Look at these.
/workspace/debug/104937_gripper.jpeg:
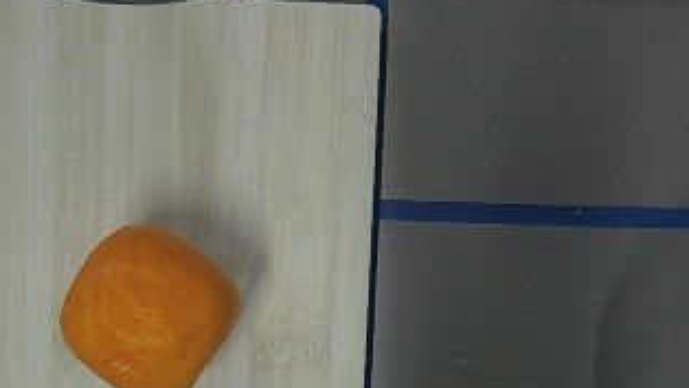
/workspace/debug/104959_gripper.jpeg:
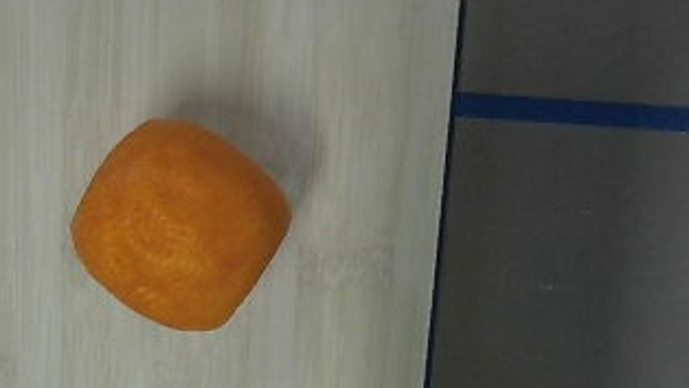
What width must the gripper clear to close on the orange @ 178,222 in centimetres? My estimate is 6.3 cm.
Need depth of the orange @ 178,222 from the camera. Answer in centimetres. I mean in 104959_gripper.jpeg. Close to 31.3 cm.
